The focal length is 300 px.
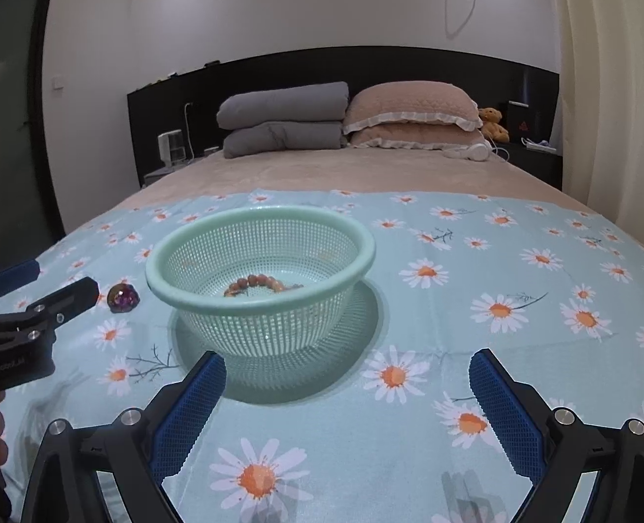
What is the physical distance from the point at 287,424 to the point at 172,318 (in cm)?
17.5

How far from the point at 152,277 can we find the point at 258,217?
0.17 meters

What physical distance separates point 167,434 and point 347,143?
144.3 cm

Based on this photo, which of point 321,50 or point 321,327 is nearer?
point 321,327

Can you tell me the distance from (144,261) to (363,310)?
34.8 cm

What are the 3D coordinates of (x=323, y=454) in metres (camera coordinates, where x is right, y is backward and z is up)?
(-0.001, -0.165, -0.122)

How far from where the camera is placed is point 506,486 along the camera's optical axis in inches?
4.69

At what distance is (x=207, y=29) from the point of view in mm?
1481

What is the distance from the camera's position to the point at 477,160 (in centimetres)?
102.0

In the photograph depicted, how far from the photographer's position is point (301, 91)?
1.27m

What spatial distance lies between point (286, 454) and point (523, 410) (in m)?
0.15

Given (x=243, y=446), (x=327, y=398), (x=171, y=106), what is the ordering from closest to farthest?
(x=243, y=446)
(x=327, y=398)
(x=171, y=106)

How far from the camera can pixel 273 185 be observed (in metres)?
0.75

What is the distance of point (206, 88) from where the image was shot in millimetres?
1639

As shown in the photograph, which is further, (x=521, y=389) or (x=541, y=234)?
(x=541, y=234)

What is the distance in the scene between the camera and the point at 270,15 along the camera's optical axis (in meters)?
1.41

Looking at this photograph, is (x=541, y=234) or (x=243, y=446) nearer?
(x=243, y=446)

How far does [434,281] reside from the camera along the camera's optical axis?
0.32 meters

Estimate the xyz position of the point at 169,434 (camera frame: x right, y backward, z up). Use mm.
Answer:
(-42, -65, -46)

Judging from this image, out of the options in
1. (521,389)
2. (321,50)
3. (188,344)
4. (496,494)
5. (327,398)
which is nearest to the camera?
(521,389)

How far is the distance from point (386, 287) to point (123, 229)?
59.3 centimetres

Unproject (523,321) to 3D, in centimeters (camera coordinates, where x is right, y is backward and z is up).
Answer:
(19.2, -24.2, -5.8)

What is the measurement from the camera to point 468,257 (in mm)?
359
